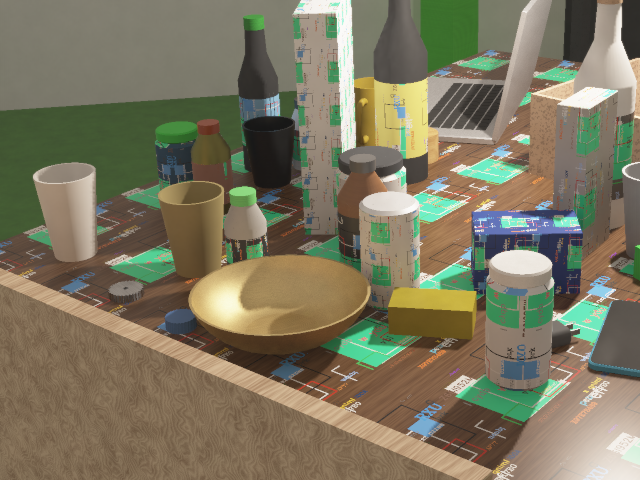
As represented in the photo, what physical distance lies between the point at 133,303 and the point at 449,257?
0.388 m

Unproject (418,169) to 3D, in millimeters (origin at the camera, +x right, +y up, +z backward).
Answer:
(142, 102, -1596)

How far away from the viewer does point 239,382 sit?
31.21 inches

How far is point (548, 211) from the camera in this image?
128.5 centimetres

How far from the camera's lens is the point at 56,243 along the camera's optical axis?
1394mm

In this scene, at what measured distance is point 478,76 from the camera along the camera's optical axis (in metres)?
2.113

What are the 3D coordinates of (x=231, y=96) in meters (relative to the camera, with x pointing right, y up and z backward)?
(-0.380, 0.616, -4.741)

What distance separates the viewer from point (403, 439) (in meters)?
0.717

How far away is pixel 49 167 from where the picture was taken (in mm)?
1406

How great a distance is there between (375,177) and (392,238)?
94 millimetres

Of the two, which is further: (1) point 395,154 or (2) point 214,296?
(1) point 395,154

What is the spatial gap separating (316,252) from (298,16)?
0.293 m

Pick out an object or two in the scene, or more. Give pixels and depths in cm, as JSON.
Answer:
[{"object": "box", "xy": [529, 235], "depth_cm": 122.9}]

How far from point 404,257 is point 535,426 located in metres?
0.267

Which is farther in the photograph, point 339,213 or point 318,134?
point 318,134

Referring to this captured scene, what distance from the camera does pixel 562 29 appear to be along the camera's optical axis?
476.4 centimetres

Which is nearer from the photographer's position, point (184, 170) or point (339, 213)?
point (339, 213)

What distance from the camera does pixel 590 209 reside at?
1.322m
